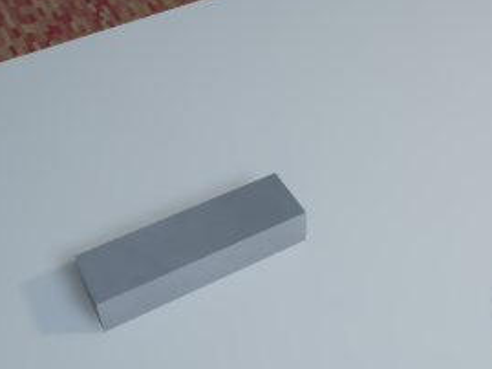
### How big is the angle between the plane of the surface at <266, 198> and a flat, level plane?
Approx. 0°.

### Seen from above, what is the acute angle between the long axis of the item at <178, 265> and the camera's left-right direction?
Approx. 28°.

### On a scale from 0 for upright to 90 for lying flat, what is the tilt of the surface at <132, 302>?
Approx. 0°.

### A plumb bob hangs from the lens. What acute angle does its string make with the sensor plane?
Approx. 47°.

